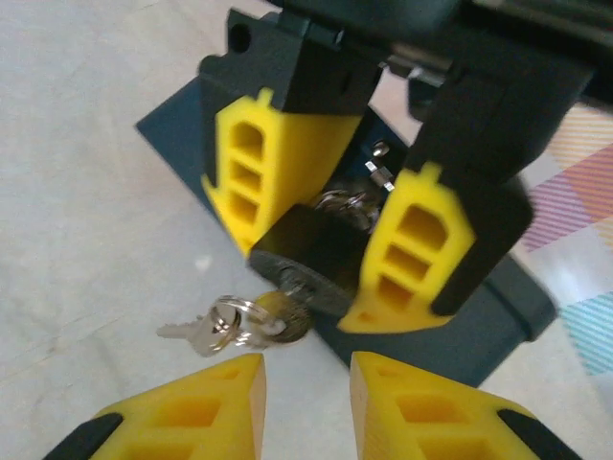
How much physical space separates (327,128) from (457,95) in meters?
0.04

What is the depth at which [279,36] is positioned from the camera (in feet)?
0.26

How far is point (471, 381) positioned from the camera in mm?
136

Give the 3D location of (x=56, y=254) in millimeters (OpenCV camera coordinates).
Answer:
(-131, 12, 199)

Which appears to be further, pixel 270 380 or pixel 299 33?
pixel 270 380

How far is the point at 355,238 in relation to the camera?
10.9cm

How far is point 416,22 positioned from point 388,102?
48.8 cm

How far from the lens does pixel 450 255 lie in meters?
0.08

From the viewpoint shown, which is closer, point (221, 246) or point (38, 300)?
point (38, 300)

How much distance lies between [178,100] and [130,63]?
186 millimetres

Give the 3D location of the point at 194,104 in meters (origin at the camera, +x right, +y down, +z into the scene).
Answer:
(-0.043, -0.050, 0.149)

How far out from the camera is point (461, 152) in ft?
0.23

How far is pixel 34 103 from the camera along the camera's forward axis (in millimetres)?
233

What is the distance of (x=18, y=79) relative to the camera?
0.774 feet

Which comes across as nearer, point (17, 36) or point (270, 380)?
point (270, 380)

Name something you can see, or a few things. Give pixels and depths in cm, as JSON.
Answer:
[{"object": "padlock", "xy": [305, 251], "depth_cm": 10.4}]

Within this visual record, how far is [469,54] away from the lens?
0.200 feet
